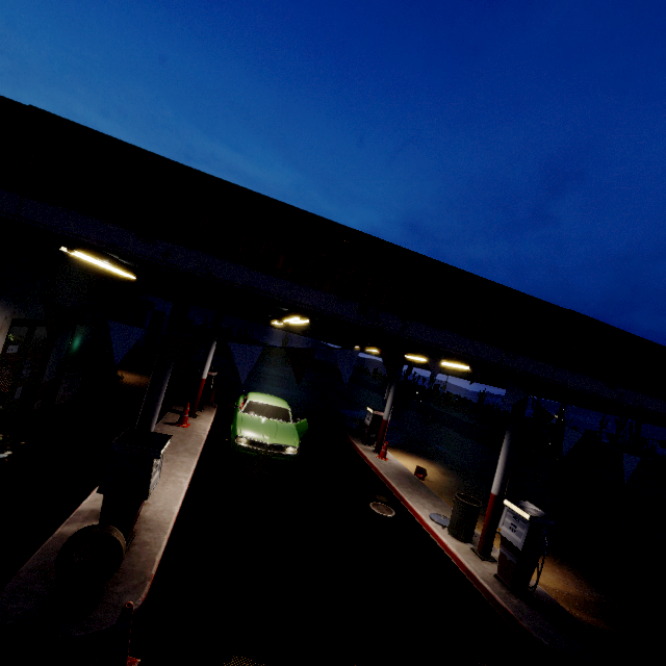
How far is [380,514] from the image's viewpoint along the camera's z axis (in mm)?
8523

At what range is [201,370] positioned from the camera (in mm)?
11586

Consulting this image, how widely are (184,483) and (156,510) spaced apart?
117cm

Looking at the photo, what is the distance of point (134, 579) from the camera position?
4.29 m

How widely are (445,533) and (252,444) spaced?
5380 millimetres

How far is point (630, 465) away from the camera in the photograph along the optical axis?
14.0 feet

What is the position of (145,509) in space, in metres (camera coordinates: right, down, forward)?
(-3.26, 3.06, 5.78)

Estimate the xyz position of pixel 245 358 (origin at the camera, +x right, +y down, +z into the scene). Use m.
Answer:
(-0.82, 0.24, 3.12)

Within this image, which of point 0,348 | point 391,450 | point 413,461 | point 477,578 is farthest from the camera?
point 391,450

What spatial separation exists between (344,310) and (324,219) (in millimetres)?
817

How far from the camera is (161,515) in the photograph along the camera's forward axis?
573cm

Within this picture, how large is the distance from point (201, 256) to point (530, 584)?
8.70 metres

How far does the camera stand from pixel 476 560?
23.5ft

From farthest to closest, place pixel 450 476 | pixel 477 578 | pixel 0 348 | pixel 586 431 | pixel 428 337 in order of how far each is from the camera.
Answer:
pixel 450 476, pixel 586 431, pixel 0 348, pixel 477 578, pixel 428 337

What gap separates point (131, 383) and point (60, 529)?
1093 centimetres

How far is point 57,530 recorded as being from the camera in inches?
187

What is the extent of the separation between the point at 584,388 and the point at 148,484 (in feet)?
18.5

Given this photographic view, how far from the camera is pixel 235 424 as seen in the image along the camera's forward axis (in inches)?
382

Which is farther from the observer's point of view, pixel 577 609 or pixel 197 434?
pixel 197 434

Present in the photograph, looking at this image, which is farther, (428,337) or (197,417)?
(197,417)

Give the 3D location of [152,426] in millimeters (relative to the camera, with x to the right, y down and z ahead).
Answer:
(-3014, 1555, 5559)

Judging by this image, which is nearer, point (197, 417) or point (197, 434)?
point (197, 434)

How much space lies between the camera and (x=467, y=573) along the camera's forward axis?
6.79m
